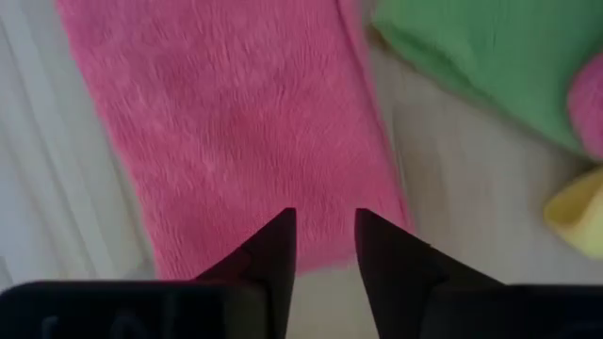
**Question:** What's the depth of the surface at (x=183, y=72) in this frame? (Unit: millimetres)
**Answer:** 161mm

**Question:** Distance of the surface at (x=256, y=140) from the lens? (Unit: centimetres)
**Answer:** 16.5cm

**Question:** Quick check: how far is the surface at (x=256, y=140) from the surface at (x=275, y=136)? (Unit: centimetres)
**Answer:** 1.1cm

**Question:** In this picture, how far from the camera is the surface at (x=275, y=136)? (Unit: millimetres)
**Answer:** 164mm

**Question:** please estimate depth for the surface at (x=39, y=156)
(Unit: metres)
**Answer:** 0.174m

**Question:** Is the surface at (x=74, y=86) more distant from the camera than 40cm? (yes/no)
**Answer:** no

